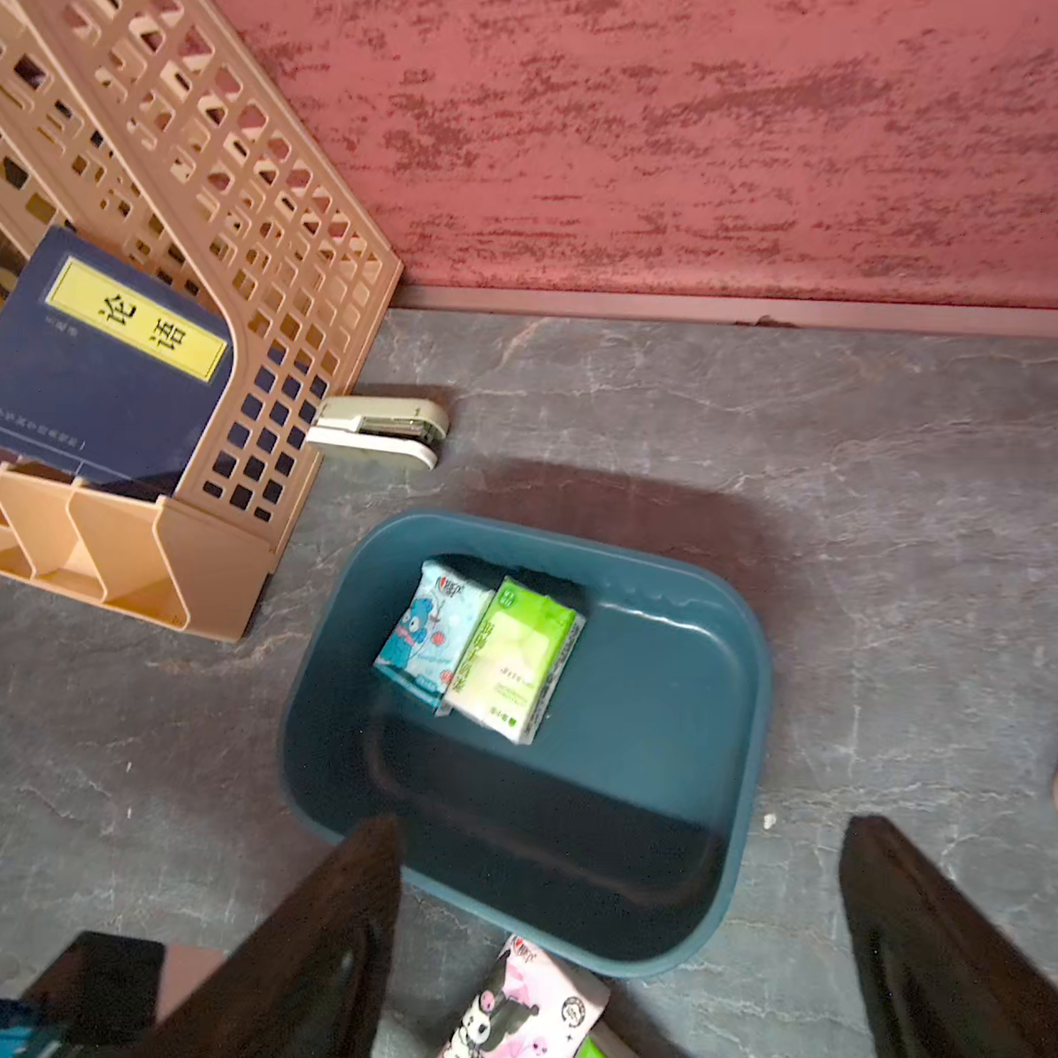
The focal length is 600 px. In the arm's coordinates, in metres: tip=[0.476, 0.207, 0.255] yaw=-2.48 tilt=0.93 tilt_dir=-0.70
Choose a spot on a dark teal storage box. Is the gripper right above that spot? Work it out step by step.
Dark teal storage box: at (578, 834)
Spot straight below the gripper: (727, 833)
Error right in the image ≈ -0.084 m
Error up in the image ≈ -0.003 m
Image right, in the arm's axes = (cos(yaw), sin(yaw)) = (cos(-2.48), sin(-2.48)) = (-0.789, -0.614)
Image up, in the arm's axes = (-sin(yaw), cos(yaw)) = (0.614, -0.789)
Move = error right · image right + error up · image up = -0.084 · (-0.789, -0.614) + (-0.003) · (0.614, -0.789) = (0.064, 0.054) m
New position = tip + move = (0.476, 0.207) + (0.064, 0.054) = (0.540, 0.261) m
Length of the move = √(0.064² + 0.054²) = 0.084 m
Lined up (within 0.02 m)? 0.084 ≥ 0.02, so no
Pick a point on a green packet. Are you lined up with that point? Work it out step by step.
Green packet: at (525, 635)
Spot straight below the gripper: (727, 833)
Error right in the image ≈ -0.108 m
Error up in the image ≈ 0.091 m
Image right, in the arm's axes = (cos(yaw), sin(yaw)) = (cos(-2.48), sin(-2.48)) = (-0.789, -0.614)
Image up, in the arm's axes = (-sin(yaw), cos(yaw)) = (0.614, -0.789)
Move = error right · image right + error up · image up = -0.108 · (-0.789, -0.614) + 0.091 · (0.614, -0.789) = (0.141, -0.005) m
New position = tip + move = (0.476, 0.207) + (0.141, -0.005) = (0.617, 0.202) m
Length of the move = √(0.141² + (-0.005)²) = 0.141 m
Lined up (within 0.02 m)? 0.141 ≥ 0.02, so no
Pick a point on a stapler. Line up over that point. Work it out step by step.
Stapler: at (395, 429)
Spot straight below the gripper: (727, 833)
Error right in the image ≈ -0.221 m
Error up in the image ≈ 0.238 m
Image right, in the arm's axes = (cos(yaw), sin(yaw)) = (cos(-2.48), sin(-2.48)) = (-0.789, -0.614)
Image up, in the arm's axes = (-sin(yaw), cos(yaw)) = (0.614, -0.789)
Move = error right · image right + error up · image up = -0.221 · (-0.789, -0.614) + 0.238 · (0.614, -0.789) = (0.321, -0.052) m
New position = tip + move = (0.476, 0.207) + (0.321, -0.052) = (0.797, 0.155) m
Length of the move = √(0.321² + (-0.052)²) = 0.325 m
Lined up before the move (within 0.02 m)? 0.325 ≥ 0.02, so no
